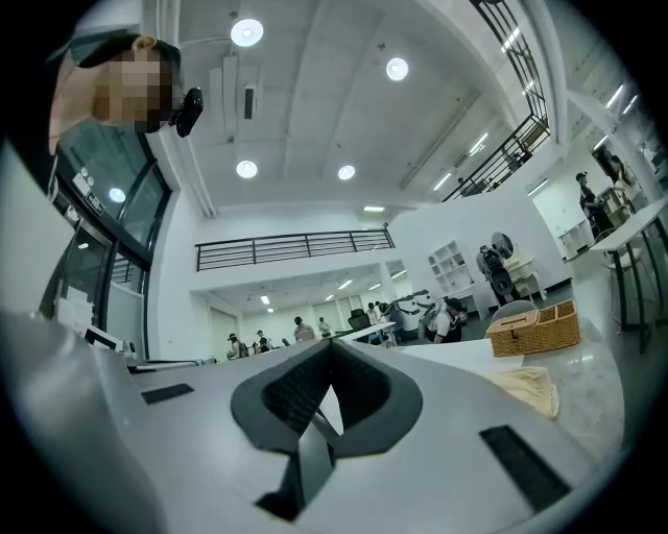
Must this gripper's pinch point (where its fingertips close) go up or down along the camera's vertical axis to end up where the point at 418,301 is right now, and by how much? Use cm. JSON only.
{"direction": "down", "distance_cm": 99.1}

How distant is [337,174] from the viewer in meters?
5.680

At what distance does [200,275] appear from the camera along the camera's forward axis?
124.71 inches

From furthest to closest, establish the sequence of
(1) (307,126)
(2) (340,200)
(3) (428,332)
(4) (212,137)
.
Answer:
(2) (340,200) → (1) (307,126) → (4) (212,137) → (3) (428,332)

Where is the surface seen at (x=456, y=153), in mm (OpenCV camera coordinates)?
(5498, -4938, 5160)

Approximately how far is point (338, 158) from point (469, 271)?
209.44 inches

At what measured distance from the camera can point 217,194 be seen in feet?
13.814

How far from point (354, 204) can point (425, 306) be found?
4.275 m

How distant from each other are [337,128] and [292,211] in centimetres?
300.6

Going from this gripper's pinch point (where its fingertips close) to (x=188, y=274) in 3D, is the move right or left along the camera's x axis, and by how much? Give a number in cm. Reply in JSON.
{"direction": "left", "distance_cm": 354.8}

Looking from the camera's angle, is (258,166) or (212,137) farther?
(258,166)

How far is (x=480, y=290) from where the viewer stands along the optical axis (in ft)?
9.043

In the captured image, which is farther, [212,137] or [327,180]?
[327,180]

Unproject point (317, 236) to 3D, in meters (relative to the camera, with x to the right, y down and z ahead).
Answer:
(-0.518, -0.853, 4.874)

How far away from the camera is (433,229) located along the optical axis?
385.1 centimetres

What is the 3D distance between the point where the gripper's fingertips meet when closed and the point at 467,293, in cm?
409.0

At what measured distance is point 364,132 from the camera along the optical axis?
4251 mm

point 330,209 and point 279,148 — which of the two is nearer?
point 279,148

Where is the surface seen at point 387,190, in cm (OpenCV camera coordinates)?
(247.1, -338.9, 671.9)

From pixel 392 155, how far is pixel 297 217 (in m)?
4.448

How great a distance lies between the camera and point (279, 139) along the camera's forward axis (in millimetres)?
3774

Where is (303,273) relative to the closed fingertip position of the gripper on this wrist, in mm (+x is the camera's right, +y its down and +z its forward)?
(-800, 217, 3920)

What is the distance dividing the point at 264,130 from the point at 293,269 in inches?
157.28

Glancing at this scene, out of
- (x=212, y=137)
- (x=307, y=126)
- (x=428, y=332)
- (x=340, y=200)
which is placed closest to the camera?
(x=428, y=332)

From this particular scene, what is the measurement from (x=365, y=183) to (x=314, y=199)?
2.719 meters

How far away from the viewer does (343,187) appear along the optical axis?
5.890 meters

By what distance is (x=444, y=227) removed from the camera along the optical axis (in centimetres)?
355.9
